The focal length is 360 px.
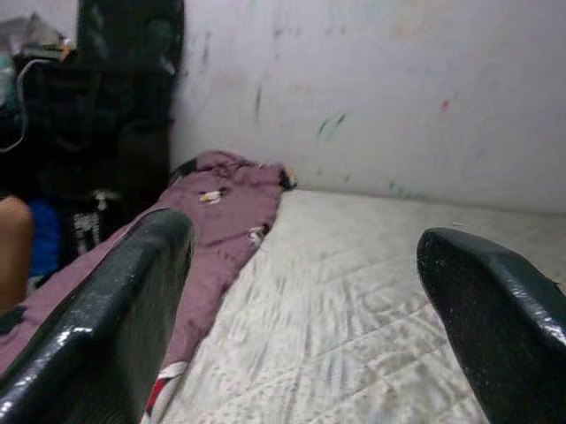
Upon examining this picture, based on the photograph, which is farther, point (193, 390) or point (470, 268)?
point (193, 390)

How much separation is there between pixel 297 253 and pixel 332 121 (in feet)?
2.24

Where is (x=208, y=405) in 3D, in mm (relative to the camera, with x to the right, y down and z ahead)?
(-123, 299, 547)

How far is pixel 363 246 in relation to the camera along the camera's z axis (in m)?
1.07

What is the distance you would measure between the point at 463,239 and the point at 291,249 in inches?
37.32

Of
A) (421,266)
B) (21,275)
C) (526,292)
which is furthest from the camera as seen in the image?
(21,275)

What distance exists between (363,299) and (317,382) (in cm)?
27.3

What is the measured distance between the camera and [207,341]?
2.209 ft

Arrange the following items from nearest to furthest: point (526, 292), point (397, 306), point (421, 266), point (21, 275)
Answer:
point (526, 292)
point (421, 266)
point (397, 306)
point (21, 275)

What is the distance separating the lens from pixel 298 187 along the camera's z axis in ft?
5.12

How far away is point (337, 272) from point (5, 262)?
36.69 inches

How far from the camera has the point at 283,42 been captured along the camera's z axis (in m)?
1.39

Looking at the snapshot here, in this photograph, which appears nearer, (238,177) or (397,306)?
(397,306)

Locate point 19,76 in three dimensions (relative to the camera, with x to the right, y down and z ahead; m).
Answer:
(-0.858, -0.431, 1.131)

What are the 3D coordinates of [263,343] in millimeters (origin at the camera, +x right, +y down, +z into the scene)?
(-48, 249, 676)

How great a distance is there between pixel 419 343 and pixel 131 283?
735 millimetres

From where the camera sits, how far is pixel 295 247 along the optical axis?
1.04 meters

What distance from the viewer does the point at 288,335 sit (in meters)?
0.70

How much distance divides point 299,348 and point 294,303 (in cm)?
13.6

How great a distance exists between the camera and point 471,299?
77 millimetres

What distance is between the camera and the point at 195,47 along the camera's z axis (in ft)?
4.72

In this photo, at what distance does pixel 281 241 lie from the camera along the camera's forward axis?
3.516 ft
